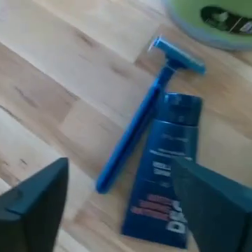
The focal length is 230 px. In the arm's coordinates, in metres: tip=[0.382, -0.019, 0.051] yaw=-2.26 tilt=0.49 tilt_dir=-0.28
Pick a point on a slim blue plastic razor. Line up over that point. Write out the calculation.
Slim blue plastic razor: pixel (143, 122)
Going straight down, the gripper lands at: (133, 158)
Offset right in the image ≈ 0.008 m
Offset up in the image ≈ 0.025 m
Image right, in the arm's axes = (cos(yaw), sin(yaw)) = (cos(-2.26), sin(-2.26)) = (-0.636, -0.772)
Image up, in the arm's axes = (-sin(yaw), cos(yaw)) = (0.772, -0.636)
Move = offset right * image right + offset up * image up = 0.008 * (-0.636, -0.772) + 0.025 * (0.772, -0.636) = (0.014, -0.022) m
Target = tip + move = (0.382, -0.019) + (0.014, -0.022) = (0.396, -0.041) m
Distance to move = sqrt(0.014^2 + (-0.022)^2) = 0.026 m
Lined up to begin with (within 0.02 m)? 0.026 >= 0.02, so no
